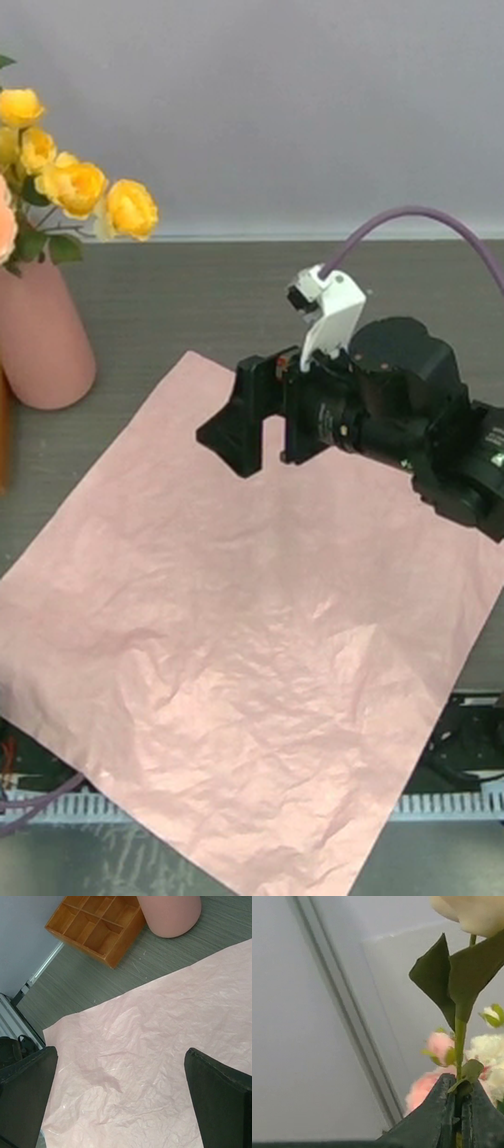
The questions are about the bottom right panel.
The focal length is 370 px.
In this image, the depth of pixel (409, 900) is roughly 22 inches.
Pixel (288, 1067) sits 22 inches from the camera.
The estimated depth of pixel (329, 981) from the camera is 25 inches.
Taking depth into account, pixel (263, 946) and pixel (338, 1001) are 6 inches apart.
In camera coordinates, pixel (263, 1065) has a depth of 21 inches.
